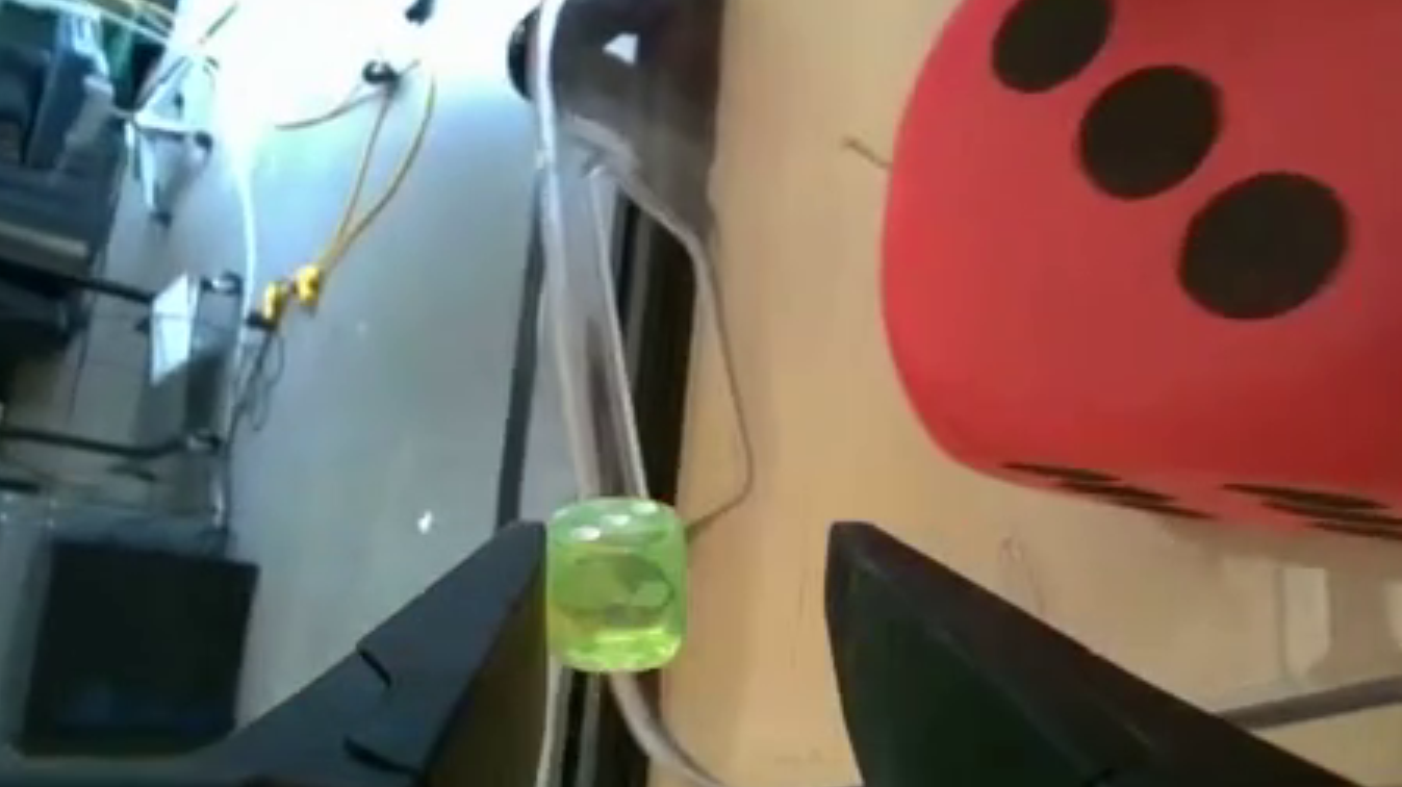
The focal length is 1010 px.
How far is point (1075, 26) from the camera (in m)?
0.14
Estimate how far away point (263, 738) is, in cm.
6.3
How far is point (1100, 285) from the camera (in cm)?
12.6
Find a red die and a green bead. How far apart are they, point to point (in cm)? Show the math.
Red die: at (1278, 226), depth ≈ 11.3 cm
Green bead: at (616, 585), depth ≈ 10.7 cm
Offset in the image plane ≈ 8.4 cm
Depth offset = 11.3 - 10.7 = 0.6 cm
Distance = √(offset in the image plane² + depth offset²) = √(8.4² + 0.6²) = 8.4 cm
